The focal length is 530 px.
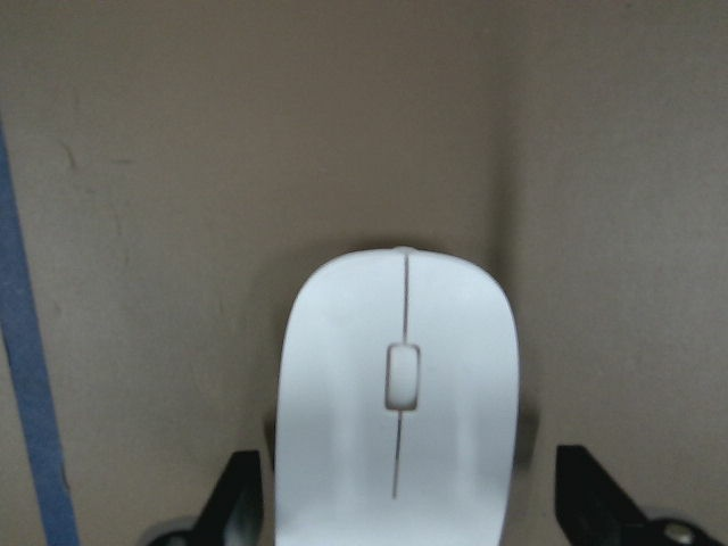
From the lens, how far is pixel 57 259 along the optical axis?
13.7cm

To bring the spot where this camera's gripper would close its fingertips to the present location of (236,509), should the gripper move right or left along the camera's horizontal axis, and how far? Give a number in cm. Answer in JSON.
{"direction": "left", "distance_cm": 4.1}

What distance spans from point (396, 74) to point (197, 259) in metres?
0.068

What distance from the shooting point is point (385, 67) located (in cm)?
12.5

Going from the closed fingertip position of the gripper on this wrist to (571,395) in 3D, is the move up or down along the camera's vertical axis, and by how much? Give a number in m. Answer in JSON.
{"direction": "up", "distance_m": 0.022}

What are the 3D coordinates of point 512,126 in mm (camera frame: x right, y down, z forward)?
(36, -36, 130)

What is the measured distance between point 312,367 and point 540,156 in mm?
78

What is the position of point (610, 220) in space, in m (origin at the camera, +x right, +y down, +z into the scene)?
(0.063, -0.014, 0.137)

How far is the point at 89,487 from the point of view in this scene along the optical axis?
0.518ft

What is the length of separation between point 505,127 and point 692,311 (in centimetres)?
7.4

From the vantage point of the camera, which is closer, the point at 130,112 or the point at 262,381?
the point at 130,112

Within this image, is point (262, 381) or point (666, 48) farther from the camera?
point (262, 381)

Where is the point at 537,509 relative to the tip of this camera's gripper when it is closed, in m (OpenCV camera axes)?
(0.041, 0.016, 0.004)

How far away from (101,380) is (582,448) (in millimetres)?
133

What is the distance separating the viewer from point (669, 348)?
14.9 cm

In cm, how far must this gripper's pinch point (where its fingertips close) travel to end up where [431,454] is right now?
2.4

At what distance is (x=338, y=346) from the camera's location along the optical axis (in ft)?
0.434

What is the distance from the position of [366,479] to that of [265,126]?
94mm

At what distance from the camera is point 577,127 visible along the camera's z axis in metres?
0.130

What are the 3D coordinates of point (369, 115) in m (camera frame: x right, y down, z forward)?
(0.001, -0.038, 0.128)

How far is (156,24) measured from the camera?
4.77 inches

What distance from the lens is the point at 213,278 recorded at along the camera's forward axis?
0.139 meters

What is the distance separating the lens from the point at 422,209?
5.33 inches

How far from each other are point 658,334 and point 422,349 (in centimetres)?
6.9
